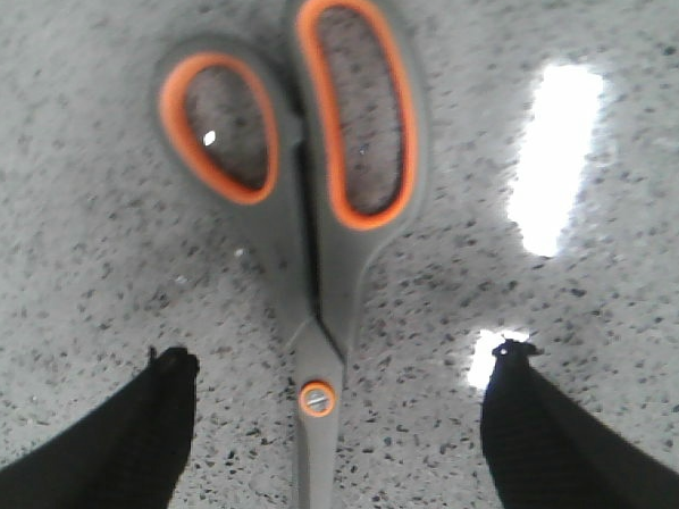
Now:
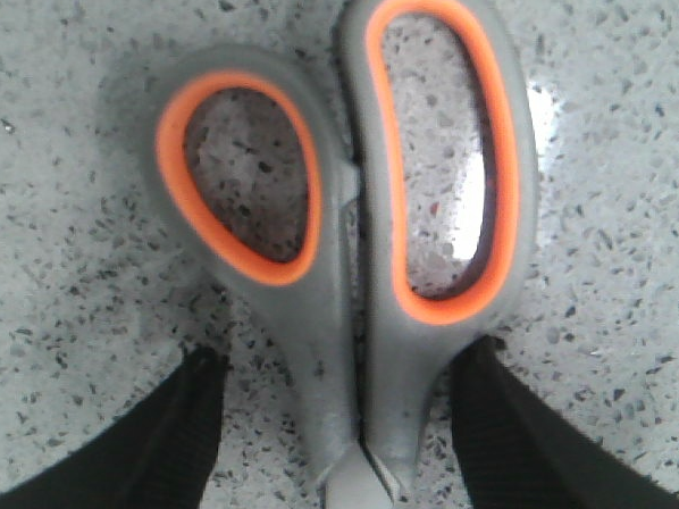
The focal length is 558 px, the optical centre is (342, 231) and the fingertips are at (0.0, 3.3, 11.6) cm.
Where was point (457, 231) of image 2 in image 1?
[382, 164]
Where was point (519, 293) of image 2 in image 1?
[425, 205]
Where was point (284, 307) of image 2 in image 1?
[256, 219]
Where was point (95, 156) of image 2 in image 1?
[122, 119]
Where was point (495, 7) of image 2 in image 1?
out of view
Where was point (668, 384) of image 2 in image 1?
[550, 277]
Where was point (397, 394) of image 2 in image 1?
[340, 281]
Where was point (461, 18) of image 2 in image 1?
[366, 7]
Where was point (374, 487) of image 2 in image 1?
[328, 351]
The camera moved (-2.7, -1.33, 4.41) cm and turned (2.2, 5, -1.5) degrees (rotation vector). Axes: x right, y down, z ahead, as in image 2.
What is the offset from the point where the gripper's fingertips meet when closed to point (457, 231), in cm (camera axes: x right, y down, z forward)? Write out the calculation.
Match in image 1: (382, 164)
Lens distortion: small
Corrected for the turn = (382, 164) rotated by (-2.2, -5, 1.5) degrees = (335, 186)
Shift in x = 335 − 457 = -122 px
Pixels from centre = 335 − 342 = -7 px
Depth = (focal length × move right − pixels from centre × move ahead) ÷ shift = (558 × (-2.7) − (-7) × 4.41) ÷ (-122) = (-1506.6 − (-30.87)) ÷ (-122) = -1475.73 ÷ (-122) = 12.1 cm
Right of the camera = (x − centre x) × depth ÷ focal length = (457 − 342) × 12.1 ÷ 558 = 2.5 cm
Down from the camera = (y − centre y) × depth ÷ focal length = (231 − 231) × 12.1 ÷ 558 = 0.0 cm
Offset = (right, down, depth) − fingertips = (2.5, 0.0, 12.1) − (0.0, 3.3, 11.6) = (2.5, -3.3, 0.5) cm
Between the fingers? no
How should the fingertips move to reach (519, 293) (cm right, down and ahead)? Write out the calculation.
Match in image 1: (425, 205)
Lens distortion: small
Corrected for the turn = (425, 205) rotated by (-2.2, -5, 1.5) degrees = (376, 228)
Shift in x = 376 − 519 = -143 px
Pixels from centre = 376 − 342 = 34 px
Depth = (focal length × move right − pixels from centre × move ahead) ÷ shift = (558 × (-2.7) − 34 × 4.41) ÷ (-143) = (-1506.6 − 149.94) ÷ (-143) = -1656.54 ÷ (-143) = 11.6 cm
Right of the camera = (x − centre x) × depth ÷ focal length = (519 − 342) × 11.6 ÷ 558 = 3.7 cm
Down from the camera = (y − centre y) × depth ÷ focal length = (293 − 231) × 11.6 ÷ 558 = 1.3 cm
Offset = (right, down, depth) − fingertips = (3.7, 1.3, 11.6) − (0.0, 3.3, 11.6) = (3.7, -2.0, 0.0) cm
Between the fingers? no
